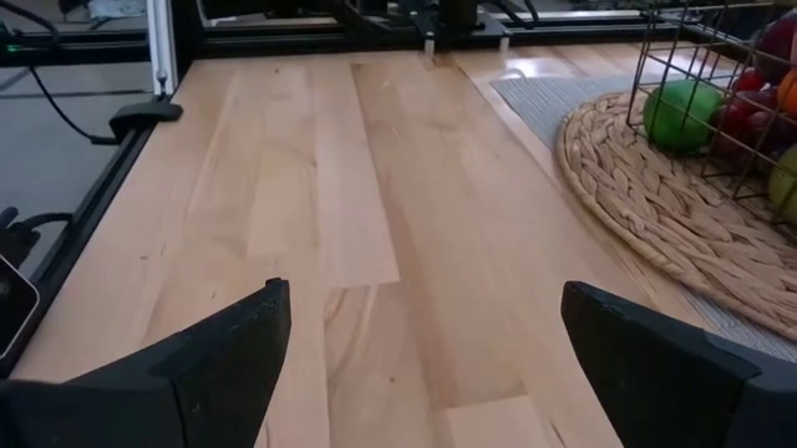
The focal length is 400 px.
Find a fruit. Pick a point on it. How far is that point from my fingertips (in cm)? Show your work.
Where the fingertips would meet: at (435, 295), depth ≈ 10.9 cm
Fruit: at (679, 136), depth ≈ 31.5 cm
Forward = object depth - fingertip depth = 31.5 - 10.9 = 20.6 cm
Right of the fingertips ≈ 21.3 cm
Down from the fingertips ≈ -9.0 cm
Distance = √(forward² + right² + down²) = √(20.6² + 21.3² + (-9.0)²) = 31.0 cm
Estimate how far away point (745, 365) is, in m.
0.06
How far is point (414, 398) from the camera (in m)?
0.18
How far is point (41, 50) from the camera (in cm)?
49.1
